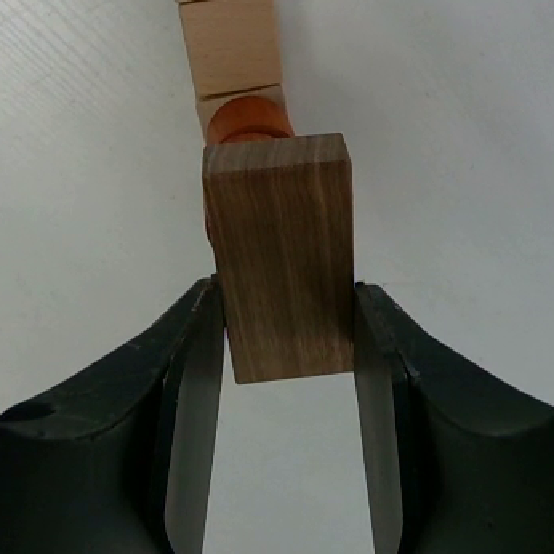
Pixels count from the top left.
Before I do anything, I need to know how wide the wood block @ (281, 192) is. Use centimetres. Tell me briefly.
It measures about 3 cm.
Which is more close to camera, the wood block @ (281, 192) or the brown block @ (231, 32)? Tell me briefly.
The wood block, it seems.
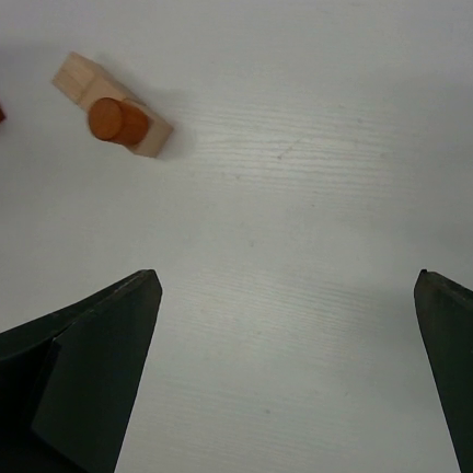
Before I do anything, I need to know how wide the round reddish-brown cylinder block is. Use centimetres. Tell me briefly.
It measures about 4 cm.
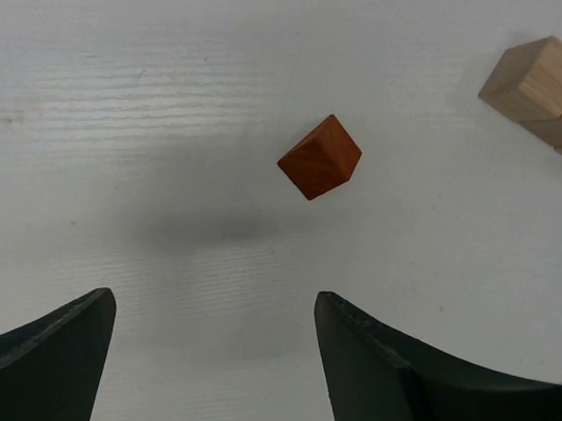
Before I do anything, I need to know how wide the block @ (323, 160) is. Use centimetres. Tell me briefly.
It measures about 4 cm.
